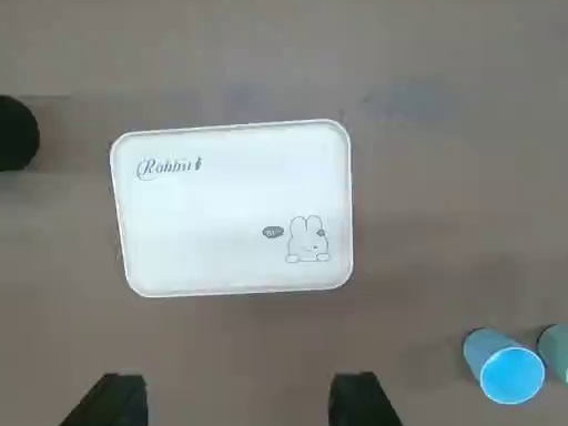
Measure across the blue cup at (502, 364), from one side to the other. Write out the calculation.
Actual span ≈ 7.2 cm
Edge pixels: (486, 393), (516, 342)
Span in pixels = √((516 − 486)² + (393 − 342)²) = 59 px
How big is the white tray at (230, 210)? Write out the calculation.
Actual span ≈ 30.9 cm
Edge pixels: (118, 217), (350, 202)
Span in pixels = √((350 − 118)² + (217 − 202)²) = 232 px
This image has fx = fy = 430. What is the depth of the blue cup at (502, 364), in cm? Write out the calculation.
Depth = focal length × actual span ÷ span in pixels = 430 × 7.2 ÷ 59 = 52.5 cm
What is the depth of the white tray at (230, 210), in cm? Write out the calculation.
Depth = focal length × actual span ÷ span in pixels = 430 × 30.9 ÷ 232 = 57.3 cm
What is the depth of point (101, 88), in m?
0.541
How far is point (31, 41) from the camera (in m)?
0.531
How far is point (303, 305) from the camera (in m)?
0.595
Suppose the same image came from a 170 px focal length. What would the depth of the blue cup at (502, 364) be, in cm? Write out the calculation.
Depth = focal length × actual span ÷ span in pixels = 170 × 7.2 ÷ 59 = 20.7 cm
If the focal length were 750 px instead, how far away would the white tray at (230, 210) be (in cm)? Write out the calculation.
Depth = focal length × actual span ÷ span in pixels = 750 × 30.9 ÷ 232 = 99.9 cm
